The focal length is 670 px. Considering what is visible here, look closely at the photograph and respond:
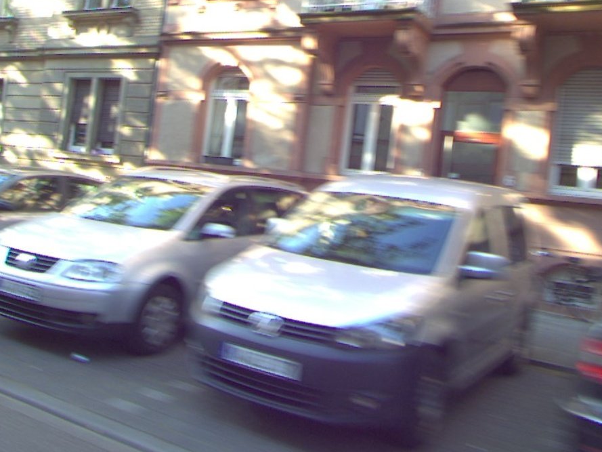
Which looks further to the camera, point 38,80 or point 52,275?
point 38,80

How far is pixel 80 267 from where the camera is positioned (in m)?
5.49

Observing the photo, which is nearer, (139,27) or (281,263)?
(281,263)

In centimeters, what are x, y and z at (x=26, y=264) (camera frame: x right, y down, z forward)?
(-228, 31, 549)

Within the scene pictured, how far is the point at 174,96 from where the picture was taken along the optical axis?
14.8 meters

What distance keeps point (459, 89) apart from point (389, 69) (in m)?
1.36

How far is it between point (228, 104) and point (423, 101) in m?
4.59

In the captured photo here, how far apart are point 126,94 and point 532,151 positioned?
924 centimetres

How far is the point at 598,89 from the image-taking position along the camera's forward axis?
10897 mm

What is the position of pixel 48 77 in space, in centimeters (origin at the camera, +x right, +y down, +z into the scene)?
(-650, -366, 1688)

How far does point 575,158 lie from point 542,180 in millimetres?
619

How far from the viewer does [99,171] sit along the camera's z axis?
15.9 meters

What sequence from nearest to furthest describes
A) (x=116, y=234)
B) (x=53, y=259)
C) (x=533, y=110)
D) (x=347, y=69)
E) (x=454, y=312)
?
(x=454, y=312), (x=53, y=259), (x=116, y=234), (x=533, y=110), (x=347, y=69)

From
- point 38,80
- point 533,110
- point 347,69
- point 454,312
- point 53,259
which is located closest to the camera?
point 454,312

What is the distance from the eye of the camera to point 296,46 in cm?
1330

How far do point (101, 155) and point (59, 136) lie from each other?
59.2 inches

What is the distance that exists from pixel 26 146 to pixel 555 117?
43.0 ft

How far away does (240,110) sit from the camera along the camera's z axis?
1743 centimetres

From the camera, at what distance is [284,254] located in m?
5.08

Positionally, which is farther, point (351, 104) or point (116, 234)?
point (351, 104)

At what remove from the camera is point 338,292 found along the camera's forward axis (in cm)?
437

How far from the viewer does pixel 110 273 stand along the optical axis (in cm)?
546

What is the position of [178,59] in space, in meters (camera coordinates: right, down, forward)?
(-2.75, -3.58, 14.76)
